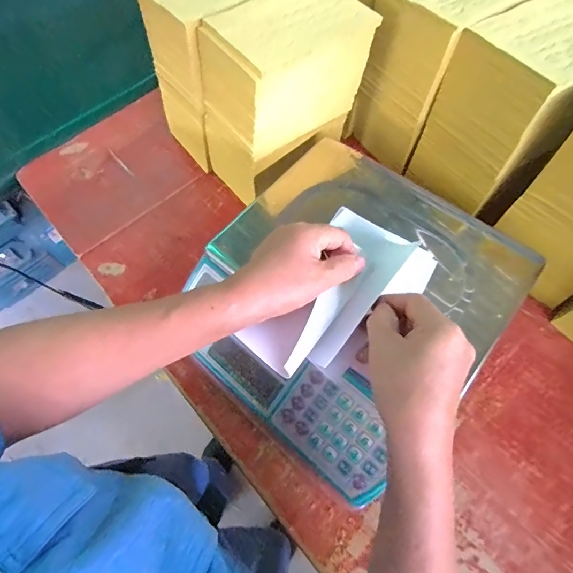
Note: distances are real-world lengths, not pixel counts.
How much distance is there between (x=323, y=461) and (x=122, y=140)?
595mm

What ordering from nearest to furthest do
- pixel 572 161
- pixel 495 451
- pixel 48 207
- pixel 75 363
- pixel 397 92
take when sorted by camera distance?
pixel 75 363 < pixel 572 161 < pixel 495 451 < pixel 397 92 < pixel 48 207

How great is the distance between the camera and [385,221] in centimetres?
43.9

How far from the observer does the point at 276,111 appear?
424mm

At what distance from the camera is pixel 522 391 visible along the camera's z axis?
0.450 meters

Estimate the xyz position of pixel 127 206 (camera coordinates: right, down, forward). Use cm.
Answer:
(-24.9, -12.5, 57.9)

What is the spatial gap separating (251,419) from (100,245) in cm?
33.3

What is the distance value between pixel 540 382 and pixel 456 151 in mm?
293

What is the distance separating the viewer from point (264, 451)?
16.92 inches

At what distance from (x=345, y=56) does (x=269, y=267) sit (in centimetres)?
28.6

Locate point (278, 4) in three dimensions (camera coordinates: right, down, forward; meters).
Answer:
(-0.010, -0.329, 0.423)

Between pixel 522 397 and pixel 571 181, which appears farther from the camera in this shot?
pixel 522 397

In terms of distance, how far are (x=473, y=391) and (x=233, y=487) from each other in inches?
38.03

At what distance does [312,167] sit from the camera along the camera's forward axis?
18.14 inches

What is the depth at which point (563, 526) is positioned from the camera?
0.397 metres

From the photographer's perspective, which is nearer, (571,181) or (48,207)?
(571,181)

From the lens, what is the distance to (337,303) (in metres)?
0.350

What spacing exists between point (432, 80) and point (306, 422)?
41.3cm

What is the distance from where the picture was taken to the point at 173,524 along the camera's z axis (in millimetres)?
253

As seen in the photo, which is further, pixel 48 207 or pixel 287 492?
pixel 48 207

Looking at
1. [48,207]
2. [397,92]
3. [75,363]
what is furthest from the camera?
[48,207]

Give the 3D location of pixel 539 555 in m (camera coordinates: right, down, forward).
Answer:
(0.246, 0.261, 0.390)

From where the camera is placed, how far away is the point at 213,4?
42.1 centimetres
